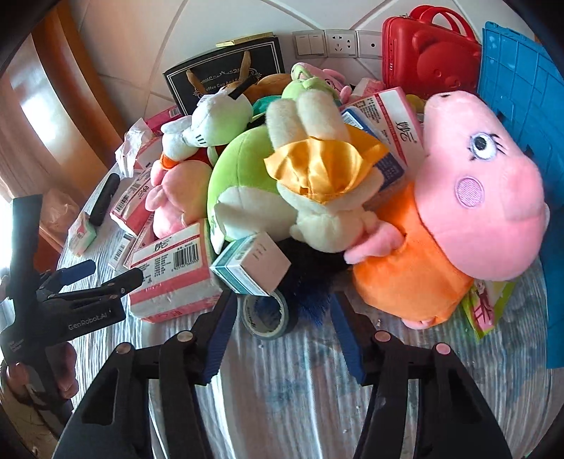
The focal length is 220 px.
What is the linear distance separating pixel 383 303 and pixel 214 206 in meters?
0.16

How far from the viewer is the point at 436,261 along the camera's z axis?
0.11 metres

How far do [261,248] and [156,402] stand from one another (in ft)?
0.75

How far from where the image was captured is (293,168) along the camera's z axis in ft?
0.40

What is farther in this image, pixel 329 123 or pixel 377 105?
pixel 377 105

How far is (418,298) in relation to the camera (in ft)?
0.44

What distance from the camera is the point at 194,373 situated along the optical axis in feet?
0.20

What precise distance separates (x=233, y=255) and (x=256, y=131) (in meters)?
0.12

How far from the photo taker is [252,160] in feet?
0.53

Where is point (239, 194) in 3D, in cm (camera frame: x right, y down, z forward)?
(-3.2, -3.5, 16.3)

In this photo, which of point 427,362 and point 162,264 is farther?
point 162,264

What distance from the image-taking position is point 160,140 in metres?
0.41

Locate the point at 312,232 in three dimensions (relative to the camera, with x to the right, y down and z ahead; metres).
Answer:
(0.022, -0.005, 0.149)

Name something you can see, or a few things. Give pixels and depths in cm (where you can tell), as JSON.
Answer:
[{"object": "desk", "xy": [317, 395], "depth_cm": 16.2}, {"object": "crate", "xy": [521, 117]}, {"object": "tape roll", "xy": [264, 314], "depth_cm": 21.3}]

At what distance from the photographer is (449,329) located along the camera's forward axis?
0.536 ft

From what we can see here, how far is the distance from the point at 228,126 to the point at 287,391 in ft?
0.89

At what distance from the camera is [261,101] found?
0.26m

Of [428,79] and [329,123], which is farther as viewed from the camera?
[428,79]
